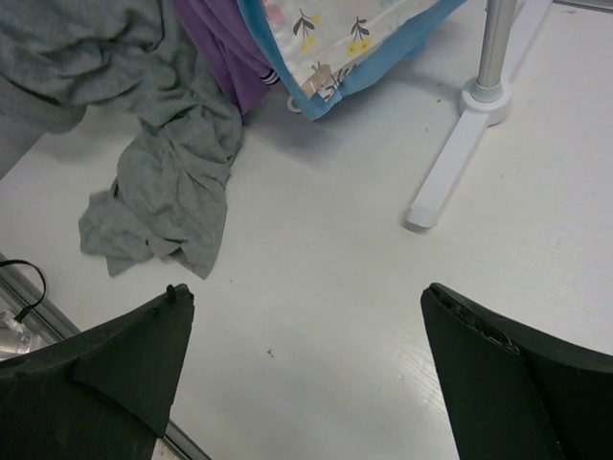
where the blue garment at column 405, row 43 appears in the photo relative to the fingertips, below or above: Above.
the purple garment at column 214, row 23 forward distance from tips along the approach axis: 30.4 cm.
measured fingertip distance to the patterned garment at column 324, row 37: 25.3 cm.
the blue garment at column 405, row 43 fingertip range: 36.5 cm.
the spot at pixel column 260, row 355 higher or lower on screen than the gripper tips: Lower.
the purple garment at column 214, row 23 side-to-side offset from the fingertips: 8.8 cm to the left.
